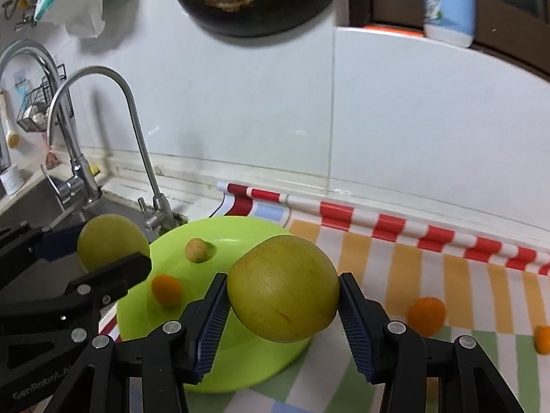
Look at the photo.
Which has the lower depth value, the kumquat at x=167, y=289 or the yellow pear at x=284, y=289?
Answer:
The yellow pear.
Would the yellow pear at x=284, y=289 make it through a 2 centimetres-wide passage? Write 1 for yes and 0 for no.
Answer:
0
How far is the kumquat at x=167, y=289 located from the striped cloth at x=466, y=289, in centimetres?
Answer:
About 33.5 centimetres.
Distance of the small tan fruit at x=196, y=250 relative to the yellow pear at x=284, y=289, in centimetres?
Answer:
About 20.9 centimetres.
